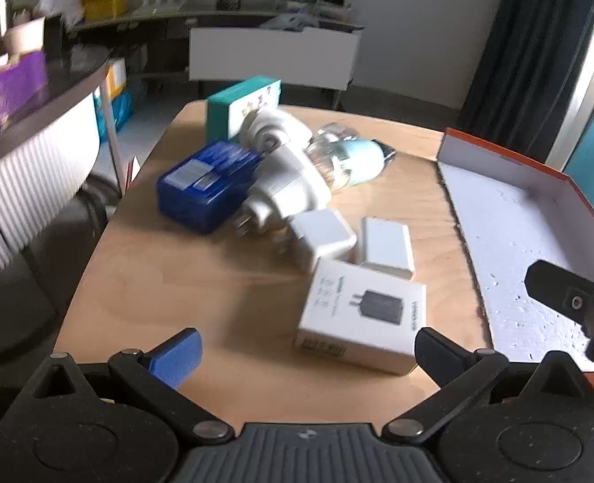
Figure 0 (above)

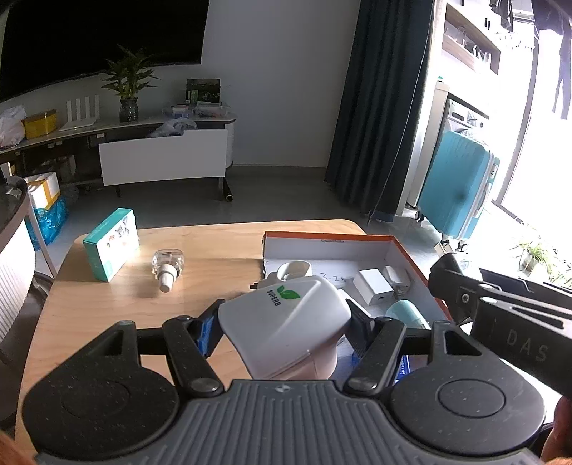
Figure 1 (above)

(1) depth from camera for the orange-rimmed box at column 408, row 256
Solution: Approximately 39.6 centimeters.
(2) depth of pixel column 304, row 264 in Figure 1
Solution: Roughly 33.4 centimeters.
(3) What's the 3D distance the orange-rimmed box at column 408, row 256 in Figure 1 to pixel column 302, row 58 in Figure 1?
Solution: Somewhere around 144.6 centimeters.
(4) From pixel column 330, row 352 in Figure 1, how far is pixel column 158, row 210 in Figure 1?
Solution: Roughly 130.5 centimeters.
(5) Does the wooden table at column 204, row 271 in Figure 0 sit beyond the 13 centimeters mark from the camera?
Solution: Yes
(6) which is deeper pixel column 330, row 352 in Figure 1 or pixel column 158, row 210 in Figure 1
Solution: It would be pixel column 158, row 210 in Figure 1.
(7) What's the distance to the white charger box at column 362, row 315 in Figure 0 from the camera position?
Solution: The depth is 18.7 centimeters.
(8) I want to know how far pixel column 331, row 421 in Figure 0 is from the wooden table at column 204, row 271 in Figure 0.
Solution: Estimated: 13.1 centimeters.
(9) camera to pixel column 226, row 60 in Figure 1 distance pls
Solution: It's roughly 120.9 centimeters from the lens.
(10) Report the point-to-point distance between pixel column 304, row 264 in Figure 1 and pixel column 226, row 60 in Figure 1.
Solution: Roughly 141.3 centimeters.
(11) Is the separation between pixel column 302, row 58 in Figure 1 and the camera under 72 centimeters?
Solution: No
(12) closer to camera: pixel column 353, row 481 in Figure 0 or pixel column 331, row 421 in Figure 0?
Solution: Pixel column 353, row 481 in Figure 0.
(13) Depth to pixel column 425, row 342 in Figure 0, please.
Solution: Depth: 12.0 centimeters.
